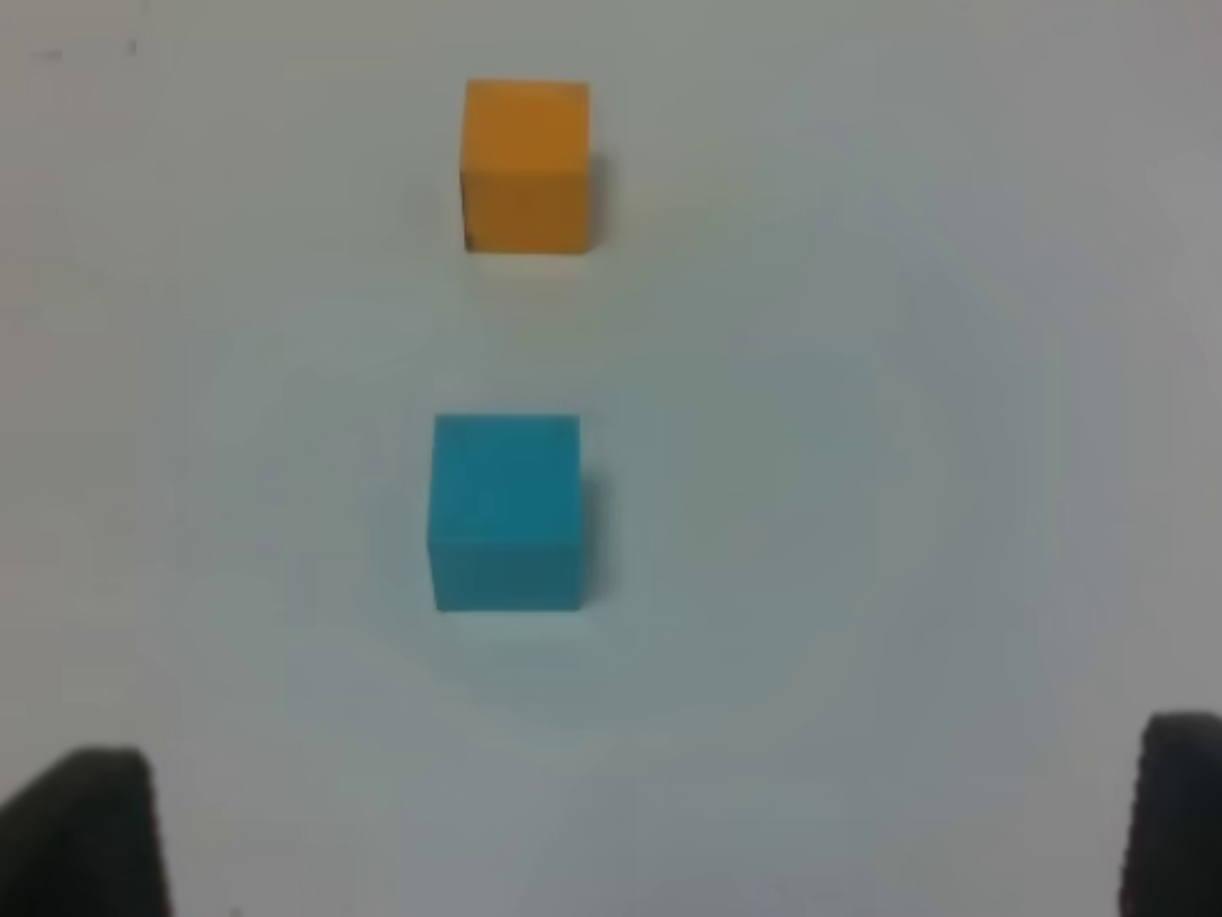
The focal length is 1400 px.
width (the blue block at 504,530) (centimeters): 4.1
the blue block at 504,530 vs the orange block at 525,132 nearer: blue block
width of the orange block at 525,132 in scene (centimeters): 4.0
